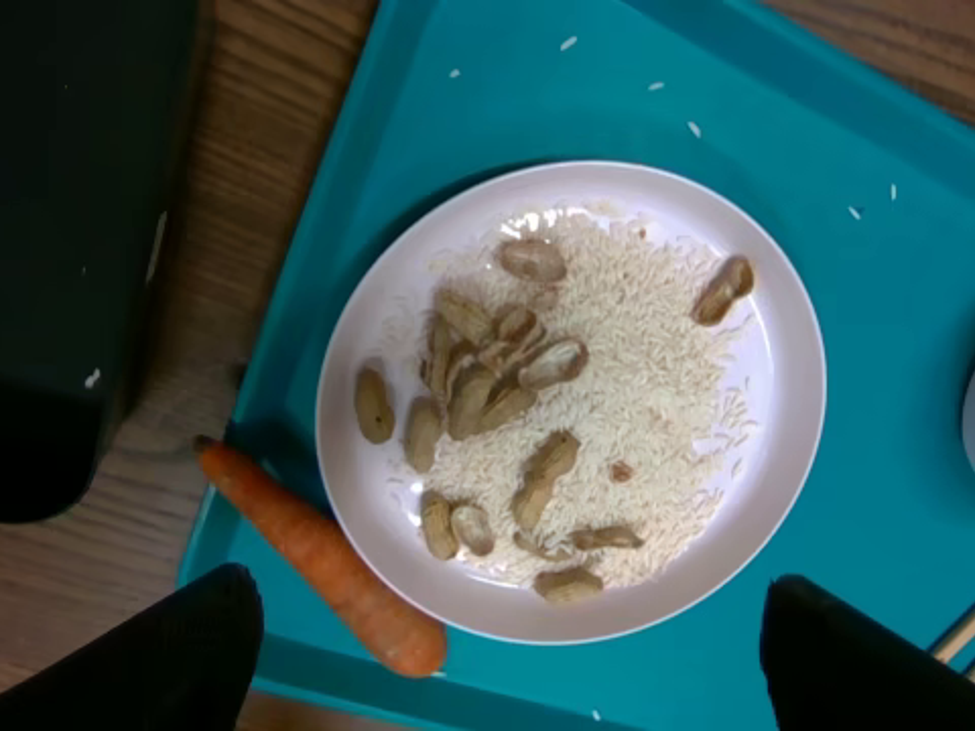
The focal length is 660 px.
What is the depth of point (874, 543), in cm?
29.7
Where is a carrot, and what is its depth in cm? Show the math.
Position in the image: (397, 630)
Edges: (195, 440), (438, 668)
Apparent size = √((438 - 195)² + (668 - 440)²) = 333 px
Actual size ≈ 12.5 cm
Depth = focal length · actual size / apparent size = 660 · 12.5 / 333 = 24.8 cm
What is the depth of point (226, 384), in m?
0.239
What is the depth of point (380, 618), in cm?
24.3
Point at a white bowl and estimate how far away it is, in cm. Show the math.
Position in the image: (496, 610)
Edges: (319, 403), (823, 403)
Apparent size = 823 - 319 = 504 px
Actual size ≈ 18.4 cm
Depth = focal length · actual size / apparent size = 660 · 18.4 / 504 = 24.1 cm
